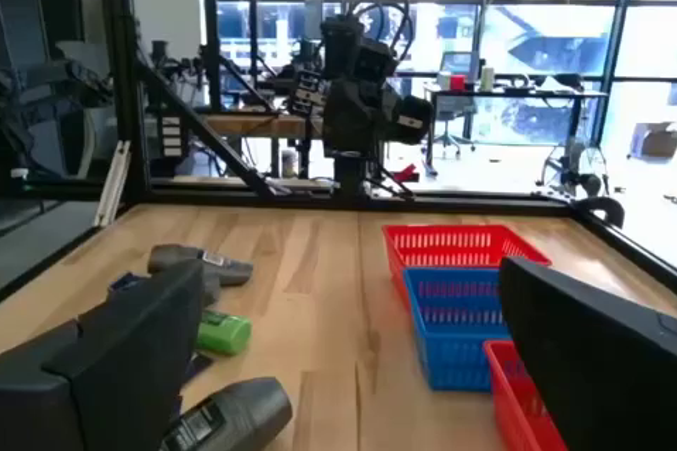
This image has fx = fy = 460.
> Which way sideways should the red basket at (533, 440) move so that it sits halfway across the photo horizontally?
left
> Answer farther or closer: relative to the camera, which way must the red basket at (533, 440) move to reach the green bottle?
farther
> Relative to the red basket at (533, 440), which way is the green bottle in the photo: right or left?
left
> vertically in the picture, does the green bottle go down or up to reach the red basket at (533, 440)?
down
